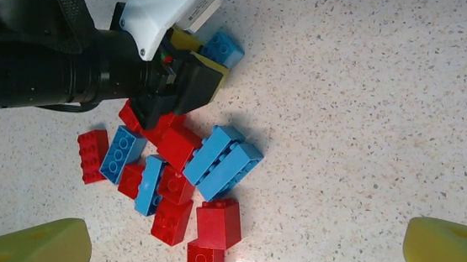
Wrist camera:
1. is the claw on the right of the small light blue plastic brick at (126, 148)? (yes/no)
Yes
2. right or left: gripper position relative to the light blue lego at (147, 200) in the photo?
Right
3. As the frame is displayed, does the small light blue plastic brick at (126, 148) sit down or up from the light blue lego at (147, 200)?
Up
